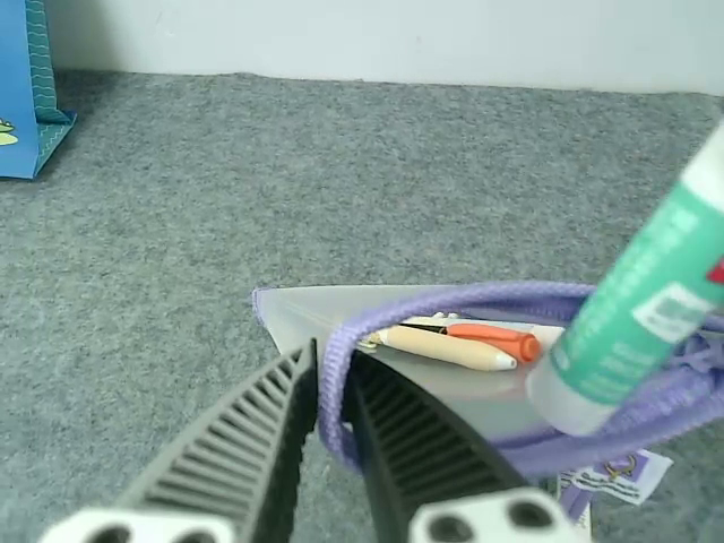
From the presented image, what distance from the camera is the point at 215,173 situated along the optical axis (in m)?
0.40

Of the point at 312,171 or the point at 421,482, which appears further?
the point at 312,171

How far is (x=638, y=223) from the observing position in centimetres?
38.6

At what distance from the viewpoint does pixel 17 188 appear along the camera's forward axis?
1.246 feet

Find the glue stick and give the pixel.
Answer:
(634, 306)

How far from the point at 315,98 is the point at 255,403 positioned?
0.40 meters

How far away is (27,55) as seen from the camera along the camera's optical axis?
0.35 metres

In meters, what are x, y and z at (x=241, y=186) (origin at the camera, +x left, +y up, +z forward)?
(0.090, 0.066, 0.391)

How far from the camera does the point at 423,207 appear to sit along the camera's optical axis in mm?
385

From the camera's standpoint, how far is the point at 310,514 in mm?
254

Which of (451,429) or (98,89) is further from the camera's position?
(98,89)

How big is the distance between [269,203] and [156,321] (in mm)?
120

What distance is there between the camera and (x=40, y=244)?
1.146 feet

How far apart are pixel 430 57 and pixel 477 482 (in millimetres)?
447

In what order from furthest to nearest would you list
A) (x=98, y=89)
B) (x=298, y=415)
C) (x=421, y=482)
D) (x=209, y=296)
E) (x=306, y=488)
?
(x=98, y=89)
(x=209, y=296)
(x=306, y=488)
(x=298, y=415)
(x=421, y=482)

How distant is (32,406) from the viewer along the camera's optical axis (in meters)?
0.28

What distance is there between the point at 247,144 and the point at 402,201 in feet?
0.46

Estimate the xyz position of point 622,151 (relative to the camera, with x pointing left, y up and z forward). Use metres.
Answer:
(-0.224, 0.103, 0.437)
